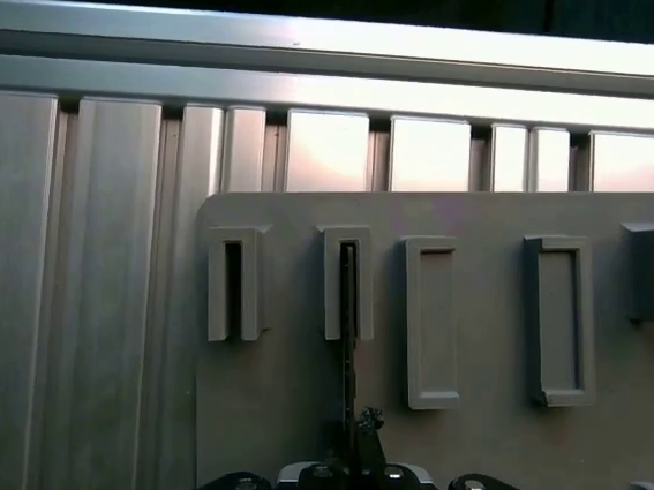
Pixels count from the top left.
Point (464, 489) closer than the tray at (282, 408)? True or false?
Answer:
true
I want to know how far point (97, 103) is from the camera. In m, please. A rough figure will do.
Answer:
0.17 m.
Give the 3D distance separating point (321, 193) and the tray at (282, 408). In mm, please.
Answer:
It's about 79 mm.
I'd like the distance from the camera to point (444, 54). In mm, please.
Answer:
I'd estimate 175 mm.
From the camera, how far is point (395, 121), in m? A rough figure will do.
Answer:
Depth: 0.17 m.
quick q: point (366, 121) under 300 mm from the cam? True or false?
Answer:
true
